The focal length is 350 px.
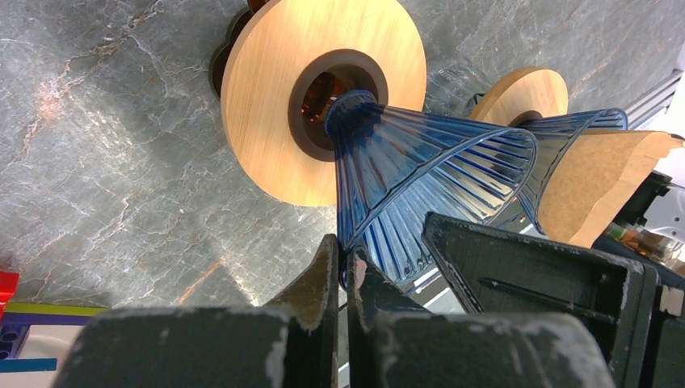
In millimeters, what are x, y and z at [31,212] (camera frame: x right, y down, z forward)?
(-199, 11, 217)

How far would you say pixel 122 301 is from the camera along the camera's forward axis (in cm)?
27.9

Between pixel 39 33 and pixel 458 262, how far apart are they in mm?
242

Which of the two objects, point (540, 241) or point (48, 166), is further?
point (48, 166)

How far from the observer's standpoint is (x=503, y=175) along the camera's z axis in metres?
0.159

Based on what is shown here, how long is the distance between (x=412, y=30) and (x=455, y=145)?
96 millimetres

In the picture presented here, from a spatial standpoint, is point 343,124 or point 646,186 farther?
point 646,186

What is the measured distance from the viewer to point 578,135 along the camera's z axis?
8.17 inches

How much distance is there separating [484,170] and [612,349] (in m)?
0.083

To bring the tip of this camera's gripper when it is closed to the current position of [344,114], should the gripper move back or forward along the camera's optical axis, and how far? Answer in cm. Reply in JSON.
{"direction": "forward", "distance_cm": 2.8}

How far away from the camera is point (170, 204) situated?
0.262m

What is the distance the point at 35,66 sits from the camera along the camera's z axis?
18.6cm

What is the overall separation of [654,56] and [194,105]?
706 mm

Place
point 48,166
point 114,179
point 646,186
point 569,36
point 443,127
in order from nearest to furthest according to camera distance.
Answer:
point 443,127 → point 48,166 → point 114,179 → point 569,36 → point 646,186

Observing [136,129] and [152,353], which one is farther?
[136,129]

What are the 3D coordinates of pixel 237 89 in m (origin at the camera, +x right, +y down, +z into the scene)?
(-0.049, -0.047, 0.154)

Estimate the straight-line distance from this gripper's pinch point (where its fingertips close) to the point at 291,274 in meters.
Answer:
0.233

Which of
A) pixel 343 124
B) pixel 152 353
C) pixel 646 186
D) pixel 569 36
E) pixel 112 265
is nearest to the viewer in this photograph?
pixel 152 353

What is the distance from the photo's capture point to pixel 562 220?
20.9 cm

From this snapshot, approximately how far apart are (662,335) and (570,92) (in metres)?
0.451

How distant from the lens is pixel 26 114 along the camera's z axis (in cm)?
19.4

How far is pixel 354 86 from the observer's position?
192 mm

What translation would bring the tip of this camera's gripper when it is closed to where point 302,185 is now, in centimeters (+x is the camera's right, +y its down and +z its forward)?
(-2.4, -2.4, 4.8)

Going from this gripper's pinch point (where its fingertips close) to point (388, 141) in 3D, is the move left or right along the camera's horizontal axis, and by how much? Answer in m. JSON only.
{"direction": "right", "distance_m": 0.018}

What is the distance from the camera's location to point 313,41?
6.33 inches

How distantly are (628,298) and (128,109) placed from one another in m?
0.274

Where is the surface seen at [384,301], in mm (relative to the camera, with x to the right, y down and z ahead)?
(8, 24, 78)
